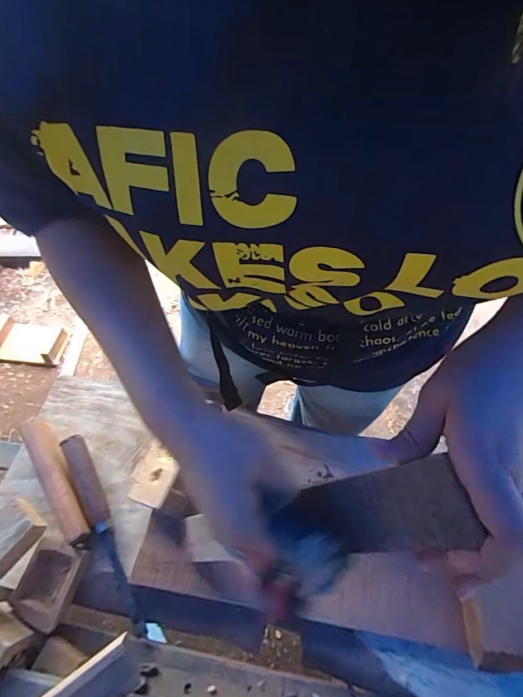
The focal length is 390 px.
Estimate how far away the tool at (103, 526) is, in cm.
50.9
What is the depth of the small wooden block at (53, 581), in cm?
48.3
